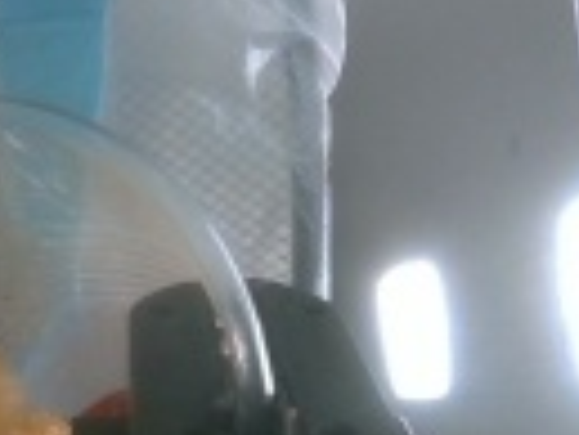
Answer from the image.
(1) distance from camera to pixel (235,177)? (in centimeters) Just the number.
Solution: 20.7
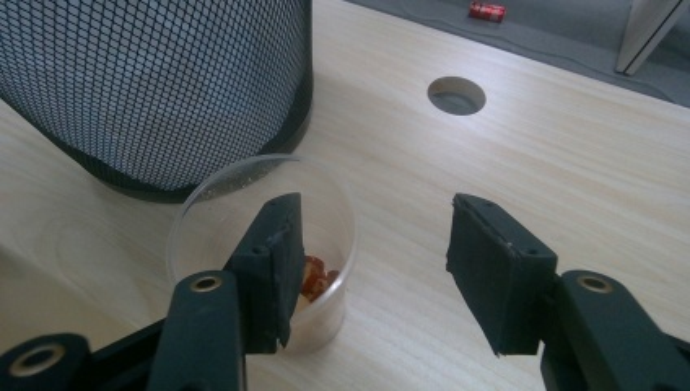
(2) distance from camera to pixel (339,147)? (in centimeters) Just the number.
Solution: 29.2
